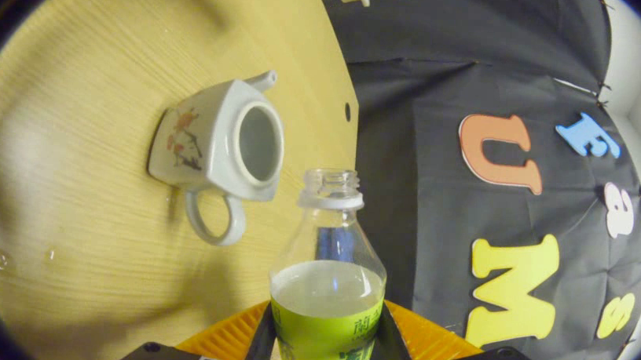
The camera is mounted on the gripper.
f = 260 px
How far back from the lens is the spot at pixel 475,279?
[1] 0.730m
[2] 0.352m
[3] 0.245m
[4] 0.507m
[4]

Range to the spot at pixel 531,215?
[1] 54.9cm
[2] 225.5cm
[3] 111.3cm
[1]

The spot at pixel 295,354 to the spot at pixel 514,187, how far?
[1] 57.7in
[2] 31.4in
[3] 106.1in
[2]

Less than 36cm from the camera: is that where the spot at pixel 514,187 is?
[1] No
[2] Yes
[1]

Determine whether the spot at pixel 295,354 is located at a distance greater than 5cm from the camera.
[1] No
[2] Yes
[2]

